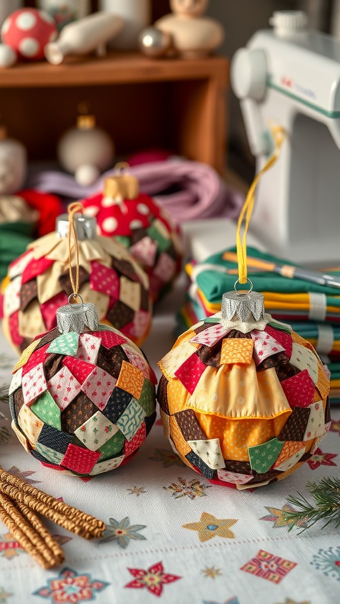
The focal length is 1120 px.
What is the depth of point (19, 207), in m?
0.803
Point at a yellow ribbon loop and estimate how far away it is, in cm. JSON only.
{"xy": [250, 203], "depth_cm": 57.3}
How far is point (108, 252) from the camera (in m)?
0.620
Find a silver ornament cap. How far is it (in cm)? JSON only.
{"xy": [242, 305], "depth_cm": 51.1}
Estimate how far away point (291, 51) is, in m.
0.685
